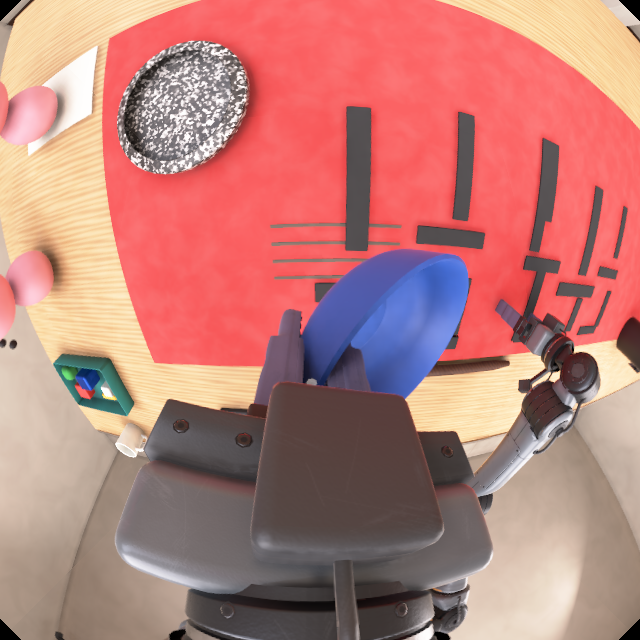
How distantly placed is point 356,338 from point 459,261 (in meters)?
0.092

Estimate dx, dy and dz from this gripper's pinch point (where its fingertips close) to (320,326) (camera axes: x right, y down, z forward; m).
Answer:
(0.005, -0.005, -0.041)

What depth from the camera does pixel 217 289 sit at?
42.3 centimetres

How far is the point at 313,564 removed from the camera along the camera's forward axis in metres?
0.034

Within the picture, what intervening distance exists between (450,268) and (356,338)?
0.083 m

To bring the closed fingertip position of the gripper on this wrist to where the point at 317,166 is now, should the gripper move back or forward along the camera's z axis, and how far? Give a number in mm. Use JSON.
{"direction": "forward", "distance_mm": 171}

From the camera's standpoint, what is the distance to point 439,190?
0.343 meters

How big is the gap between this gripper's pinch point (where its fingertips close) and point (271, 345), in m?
0.046

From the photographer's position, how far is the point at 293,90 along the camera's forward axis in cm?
26.8

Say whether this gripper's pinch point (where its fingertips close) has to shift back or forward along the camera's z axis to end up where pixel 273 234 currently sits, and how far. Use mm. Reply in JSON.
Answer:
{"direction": "forward", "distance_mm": 221}

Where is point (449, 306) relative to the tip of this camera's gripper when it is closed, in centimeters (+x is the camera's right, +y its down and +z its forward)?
(10.2, -1.8, 2.3)

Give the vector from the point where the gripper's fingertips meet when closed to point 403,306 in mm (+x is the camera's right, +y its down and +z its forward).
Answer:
(69, -18, 38)

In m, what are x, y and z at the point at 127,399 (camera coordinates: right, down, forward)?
(-0.521, 0.215, 0.559)

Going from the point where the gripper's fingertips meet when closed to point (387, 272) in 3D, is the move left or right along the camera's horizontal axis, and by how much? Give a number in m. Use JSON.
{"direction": "right", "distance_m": 0.034}

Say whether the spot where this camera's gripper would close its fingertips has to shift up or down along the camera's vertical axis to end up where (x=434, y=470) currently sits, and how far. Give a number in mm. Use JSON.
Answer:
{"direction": "down", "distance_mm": 36}

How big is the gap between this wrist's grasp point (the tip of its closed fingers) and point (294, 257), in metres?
0.265

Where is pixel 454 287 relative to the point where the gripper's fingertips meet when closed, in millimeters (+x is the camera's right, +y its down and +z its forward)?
(98, -30, 7)

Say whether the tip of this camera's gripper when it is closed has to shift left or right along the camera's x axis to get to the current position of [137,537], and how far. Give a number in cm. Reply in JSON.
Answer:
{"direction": "left", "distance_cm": 3.2}

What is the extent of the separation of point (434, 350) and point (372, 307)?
0.427ft

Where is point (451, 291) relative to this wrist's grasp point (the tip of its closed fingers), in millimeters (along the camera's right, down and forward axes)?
(98, -28, 12)
